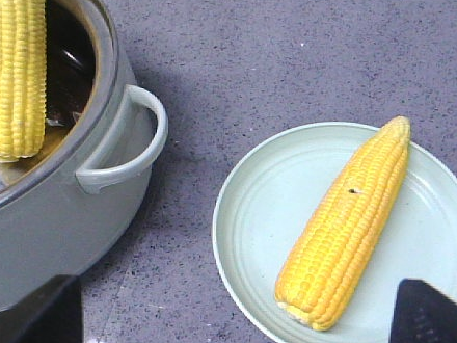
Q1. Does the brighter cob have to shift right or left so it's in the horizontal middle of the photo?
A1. Left.

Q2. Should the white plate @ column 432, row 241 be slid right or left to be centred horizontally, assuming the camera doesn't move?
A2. Left.

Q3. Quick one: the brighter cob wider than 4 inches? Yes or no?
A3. No.

